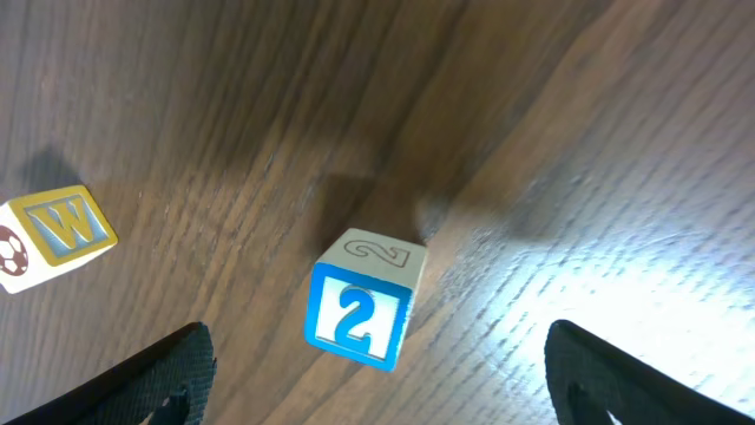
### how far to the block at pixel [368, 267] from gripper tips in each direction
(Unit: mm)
1 to the left, 12 up, 20 forward

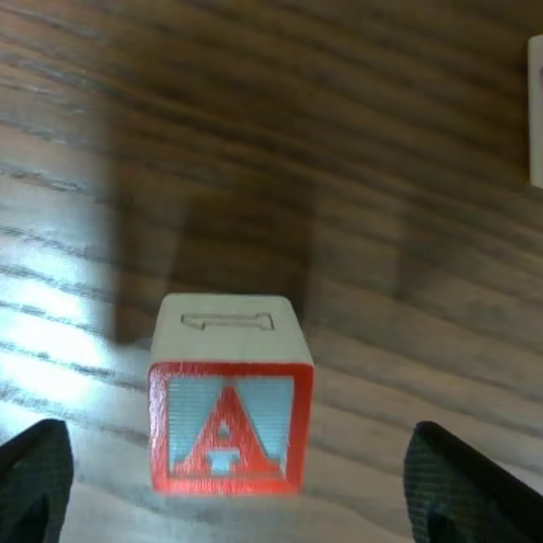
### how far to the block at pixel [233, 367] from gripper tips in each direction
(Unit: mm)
1 to the right, 19 up, 1 back

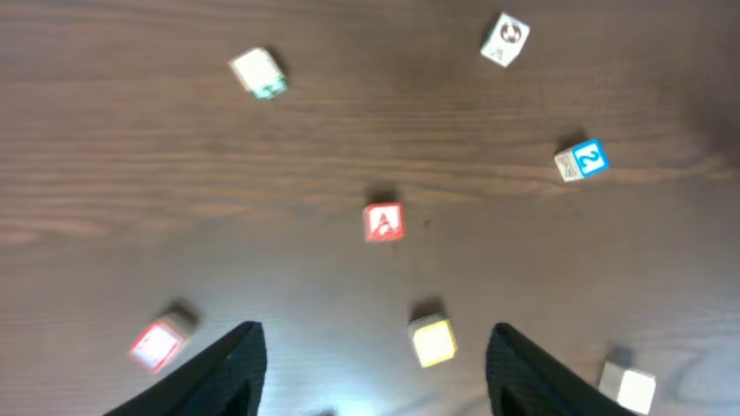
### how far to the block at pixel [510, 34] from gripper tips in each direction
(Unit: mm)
128 to the right, 65 up, 314 forward

